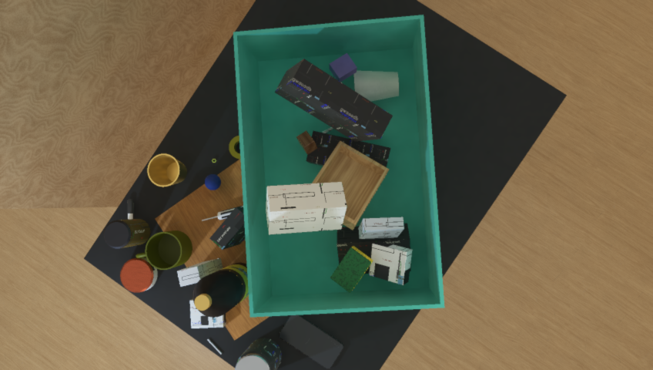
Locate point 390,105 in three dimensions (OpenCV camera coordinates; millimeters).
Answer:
(156, -193, 1359)

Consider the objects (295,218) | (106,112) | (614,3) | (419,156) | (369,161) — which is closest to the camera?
(295,218)

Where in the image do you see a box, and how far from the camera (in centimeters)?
(390,262), 120.4 centimeters

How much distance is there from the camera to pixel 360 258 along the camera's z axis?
1.210m

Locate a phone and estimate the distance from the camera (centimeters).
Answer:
[311,341], 135.3 centimeters

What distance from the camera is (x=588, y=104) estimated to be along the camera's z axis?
6.732 ft

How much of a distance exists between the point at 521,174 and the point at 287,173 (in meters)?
1.073

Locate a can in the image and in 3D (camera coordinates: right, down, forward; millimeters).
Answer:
(138, 275), at (-464, 223, 1366)

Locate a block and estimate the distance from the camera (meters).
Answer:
(343,68), 1.270 meters

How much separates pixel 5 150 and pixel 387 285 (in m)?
0.952

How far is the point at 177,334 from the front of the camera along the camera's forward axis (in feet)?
7.056

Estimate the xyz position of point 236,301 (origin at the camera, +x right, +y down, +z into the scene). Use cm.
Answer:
(-19.1, 24.8, 118.0)

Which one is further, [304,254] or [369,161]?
[304,254]

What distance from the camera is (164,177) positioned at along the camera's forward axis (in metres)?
1.381

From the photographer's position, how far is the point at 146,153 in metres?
1.997

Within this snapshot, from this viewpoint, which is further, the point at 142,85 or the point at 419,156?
the point at 142,85

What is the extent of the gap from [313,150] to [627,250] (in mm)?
1379

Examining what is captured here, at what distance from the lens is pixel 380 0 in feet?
4.507

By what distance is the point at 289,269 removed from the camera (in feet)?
4.484

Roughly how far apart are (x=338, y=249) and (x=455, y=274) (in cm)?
94.6

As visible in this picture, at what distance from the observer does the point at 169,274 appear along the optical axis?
1.395 metres
